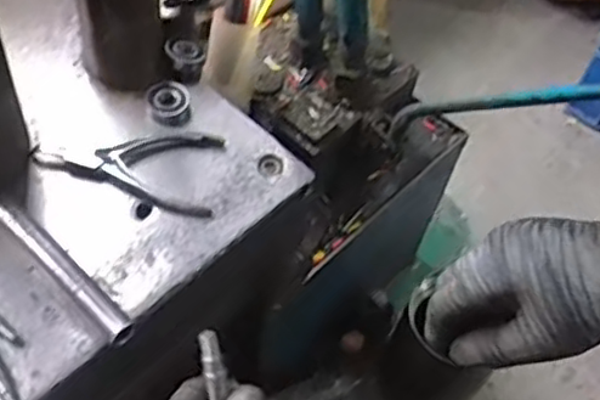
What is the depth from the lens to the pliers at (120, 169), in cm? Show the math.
Edge pixels: (30, 155), (224, 140)
True span across the line of sight: about 14.5 cm
Apparent span = sqrt((224 - 30)^2 + (155 - 140)^2) = 195 px
Focal length: about 770 px
Distance from the camera = focal length * true span / apparent span = 770 * 14.5 / 195 = 57.3 cm
